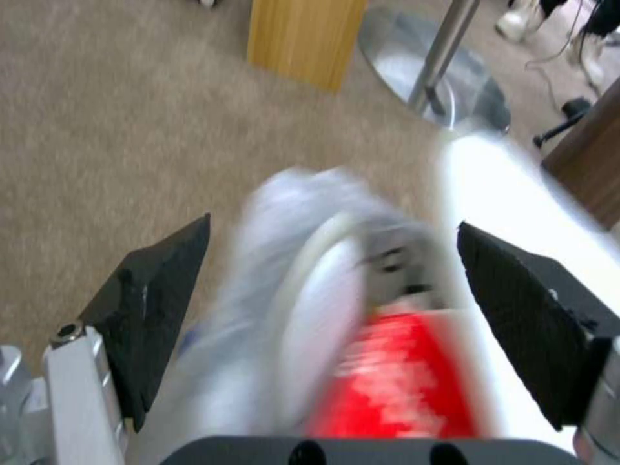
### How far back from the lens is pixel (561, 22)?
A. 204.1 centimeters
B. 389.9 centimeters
A. 204.1 centimeters

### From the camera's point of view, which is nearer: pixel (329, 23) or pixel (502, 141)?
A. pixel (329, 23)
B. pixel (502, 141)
A. pixel (329, 23)

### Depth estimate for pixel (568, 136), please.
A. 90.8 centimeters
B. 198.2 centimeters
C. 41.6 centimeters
A. 90.8 centimeters

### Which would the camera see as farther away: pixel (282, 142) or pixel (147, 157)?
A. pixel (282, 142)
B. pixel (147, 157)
A. pixel (282, 142)

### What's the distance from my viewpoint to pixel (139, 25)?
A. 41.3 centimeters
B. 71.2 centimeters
B. 71.2 centimeters

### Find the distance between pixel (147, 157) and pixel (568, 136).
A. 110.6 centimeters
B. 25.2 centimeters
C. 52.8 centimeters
A. 110.6 centimeters

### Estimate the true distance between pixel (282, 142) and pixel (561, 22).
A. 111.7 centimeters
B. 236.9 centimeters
B. 236.9 centimeters

